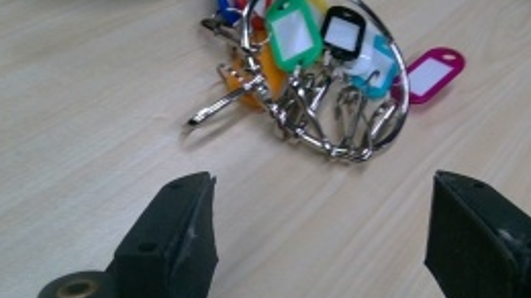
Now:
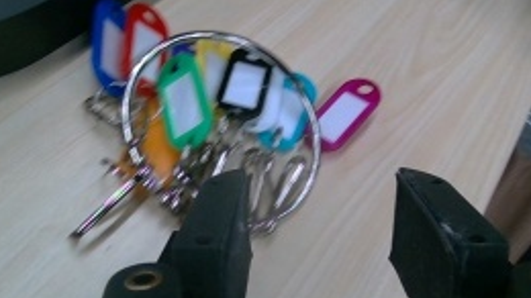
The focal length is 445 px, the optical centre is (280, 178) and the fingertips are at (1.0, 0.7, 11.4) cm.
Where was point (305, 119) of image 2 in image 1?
[395, 71]
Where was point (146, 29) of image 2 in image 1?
out of view
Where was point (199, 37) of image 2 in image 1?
out of view
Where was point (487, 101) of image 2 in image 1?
out of view
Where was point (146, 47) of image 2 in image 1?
out of view
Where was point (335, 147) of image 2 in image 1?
[422, 101]
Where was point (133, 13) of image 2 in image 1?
out of view
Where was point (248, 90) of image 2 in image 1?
[345, 39]
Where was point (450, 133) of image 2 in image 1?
[521, 115]
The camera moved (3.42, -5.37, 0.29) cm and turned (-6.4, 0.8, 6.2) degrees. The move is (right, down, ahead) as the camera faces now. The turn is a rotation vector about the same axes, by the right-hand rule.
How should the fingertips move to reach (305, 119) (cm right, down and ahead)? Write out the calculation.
In image 1: (395, 71)
Lens distortion: small
Corrected for the turn = (395, 71) rotated by (6.4, -0.8, -6.2) degrees = (377, 5)
Parallax in y = 5 − 119 = -114 px
Pixels from centre = 5 − 178 = -173 px
Depth = (focal length × move down − pixels from centre × move ahead) / parallax = (445 × (-5.37) − (-173) × 0.29) / (-114) = (-2389.65 − (-50.17)) / (-114) = -2339.48 / (-114) = 20.5 cm
Right of the camera = (x − centre x) × depth / focal length = (305 − 280) × 20.5 / 445 = 1.2 cm
Down from the camera = (y − centre y) × depth / focal length = (119 − 178) × 20.5 / 445 = -2.7 cm
Offset = (right, down, depth) − fingertips = (1.2, -2.7, 20.5) − (1.0, 0.7, 11.4) = (0.2, -3.4, 9.1) cm
Between the fingers? no
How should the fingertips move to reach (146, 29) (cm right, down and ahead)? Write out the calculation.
In image 1: out of view, so can't triangulate
Depth by eye ≈ 19.9 cm
Right of the camera = (x − centre x) × depth / focal length = (146 − 280) × 19.9 / 445 = -6.0 cm
Down from the camera = (y − centre y) × depth / focal length = (29 − 178) × 19.9 / 445 = -6.7 cm
Offset = (right, down, depth) − fingertips = (-6.0, -6.7, 19.9) − (1.0, 0.7, 11.4) = (-7.0, -7.4, 8.5) cm
Between the fingers? no
